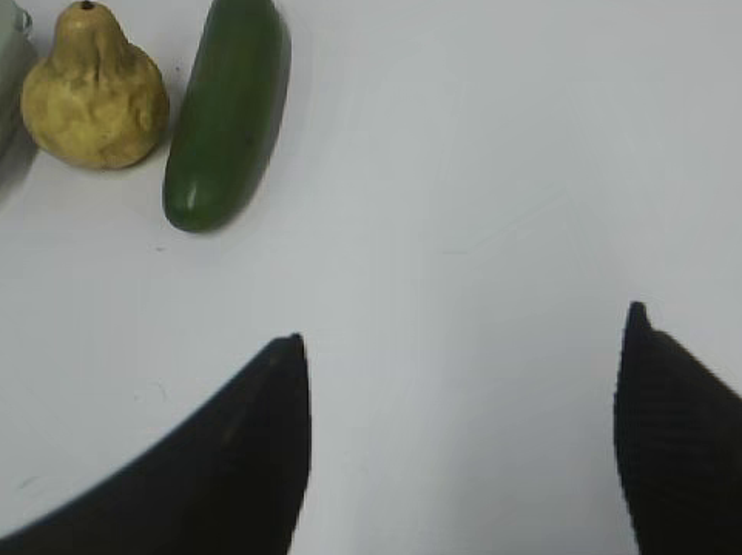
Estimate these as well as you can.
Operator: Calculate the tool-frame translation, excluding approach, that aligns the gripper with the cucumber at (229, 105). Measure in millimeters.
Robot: The gripper should go 118 mm left and 35 mm down.
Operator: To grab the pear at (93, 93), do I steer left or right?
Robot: Left for the pear at (93, 93).
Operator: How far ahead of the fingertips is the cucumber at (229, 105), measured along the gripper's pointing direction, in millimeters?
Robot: 296 mm ahead.
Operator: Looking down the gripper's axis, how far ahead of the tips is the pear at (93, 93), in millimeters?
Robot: That'd be 283 mm.
